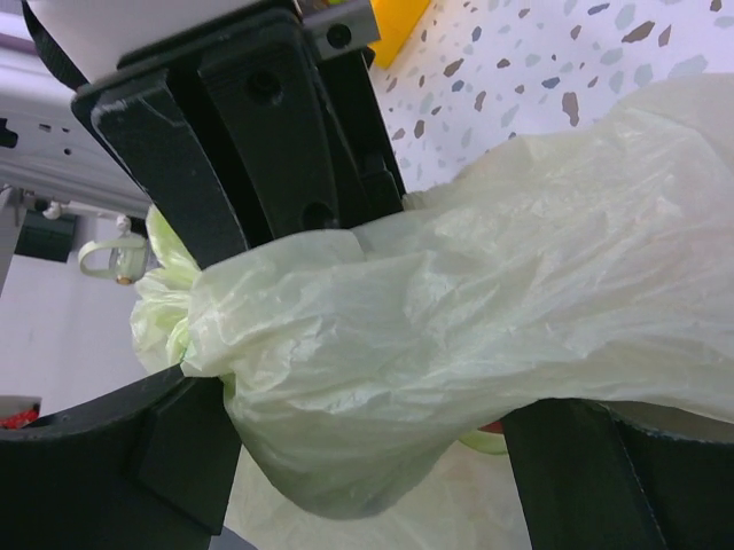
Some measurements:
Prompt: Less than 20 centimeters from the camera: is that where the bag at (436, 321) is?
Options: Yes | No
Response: Yes

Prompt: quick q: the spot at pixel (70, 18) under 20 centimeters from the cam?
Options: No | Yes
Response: Yes

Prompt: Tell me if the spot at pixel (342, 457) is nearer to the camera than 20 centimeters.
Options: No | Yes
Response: Yes

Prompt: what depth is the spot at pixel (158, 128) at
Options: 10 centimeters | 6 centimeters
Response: 10 centimeters

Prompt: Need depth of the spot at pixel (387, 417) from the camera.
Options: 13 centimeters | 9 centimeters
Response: 9 centimeters

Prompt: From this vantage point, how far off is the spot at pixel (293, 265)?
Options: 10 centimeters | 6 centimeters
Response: 10 centimeters

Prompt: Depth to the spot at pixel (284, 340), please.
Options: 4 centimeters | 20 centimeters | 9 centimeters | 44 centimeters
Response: 9 centimeters

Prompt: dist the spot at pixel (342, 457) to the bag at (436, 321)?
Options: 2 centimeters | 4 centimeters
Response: 4 centimeters

